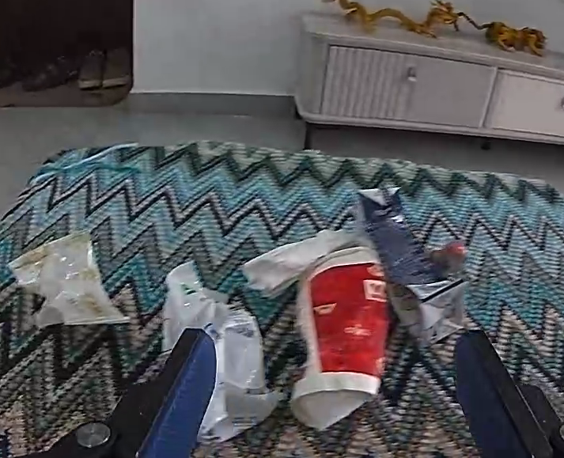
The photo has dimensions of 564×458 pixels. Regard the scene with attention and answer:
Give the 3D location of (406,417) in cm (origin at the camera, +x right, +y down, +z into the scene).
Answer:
(7.4, 11.6, 27.7)

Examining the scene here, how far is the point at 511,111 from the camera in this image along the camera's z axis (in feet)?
5.026

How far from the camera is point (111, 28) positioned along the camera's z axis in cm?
206.3

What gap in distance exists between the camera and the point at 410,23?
1.495 m

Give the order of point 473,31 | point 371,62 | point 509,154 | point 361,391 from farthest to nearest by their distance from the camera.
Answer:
1. point 509,154
2. point 473,31
3. point 371,62
4. point 361,391

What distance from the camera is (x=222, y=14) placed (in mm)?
1541

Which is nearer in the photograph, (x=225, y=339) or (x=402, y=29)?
(x=225, y=339)

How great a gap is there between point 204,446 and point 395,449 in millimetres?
109

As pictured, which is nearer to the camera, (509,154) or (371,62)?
(371,62)

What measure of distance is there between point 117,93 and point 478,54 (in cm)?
138.0

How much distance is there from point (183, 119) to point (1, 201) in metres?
0.739

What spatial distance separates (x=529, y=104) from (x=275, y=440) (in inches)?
64.07

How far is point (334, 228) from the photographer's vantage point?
43.3 cm

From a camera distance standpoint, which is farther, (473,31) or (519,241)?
(473,31)

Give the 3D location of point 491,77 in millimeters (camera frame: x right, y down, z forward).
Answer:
(685, -501, 1449)

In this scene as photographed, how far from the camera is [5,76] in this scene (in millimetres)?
1943

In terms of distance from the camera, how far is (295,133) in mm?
1674

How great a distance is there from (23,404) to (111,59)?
201.1 centimetres

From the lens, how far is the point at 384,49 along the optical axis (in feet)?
4.492

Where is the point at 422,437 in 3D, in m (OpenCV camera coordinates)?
(0.081, 0.126, 0.264)

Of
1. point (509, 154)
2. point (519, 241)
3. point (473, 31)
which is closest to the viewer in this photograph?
point (519, 241)

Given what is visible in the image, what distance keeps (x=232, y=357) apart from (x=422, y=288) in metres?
0.132

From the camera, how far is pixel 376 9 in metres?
1.541
